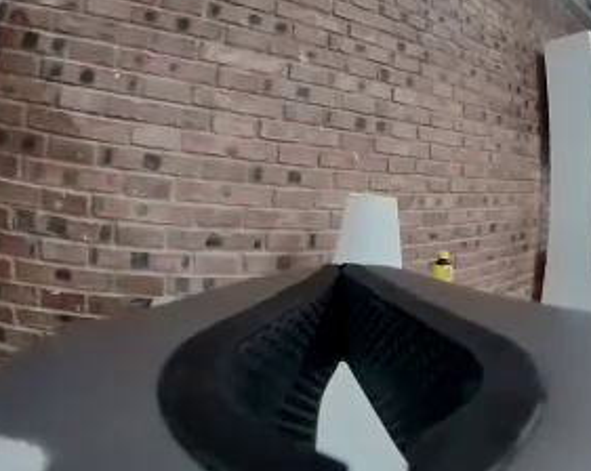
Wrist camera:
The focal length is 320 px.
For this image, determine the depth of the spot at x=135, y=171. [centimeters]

71.6 centimeters

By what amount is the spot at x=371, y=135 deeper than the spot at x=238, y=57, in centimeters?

19.3 centimeters

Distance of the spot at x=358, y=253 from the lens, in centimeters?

68.2 centimeters

